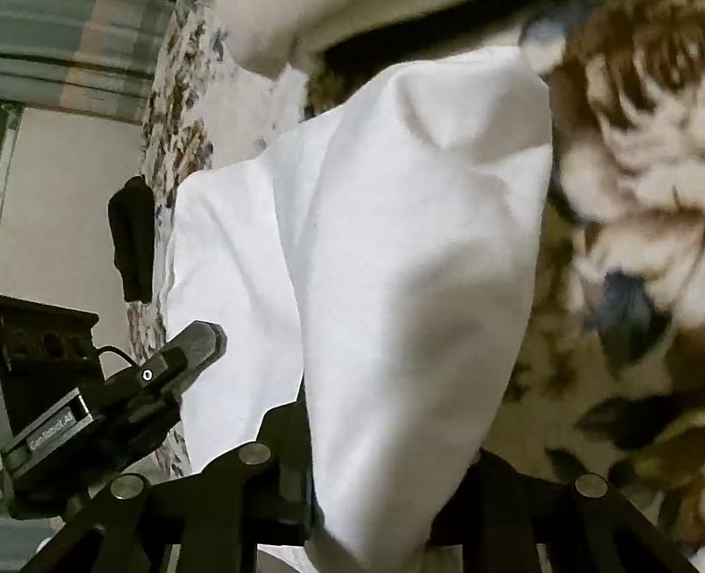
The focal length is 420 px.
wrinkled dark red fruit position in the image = wrinkled dark red fruit not found
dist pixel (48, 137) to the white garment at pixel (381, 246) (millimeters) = 1876
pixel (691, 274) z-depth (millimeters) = 143
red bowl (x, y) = not in the image
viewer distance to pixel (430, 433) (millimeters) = 73
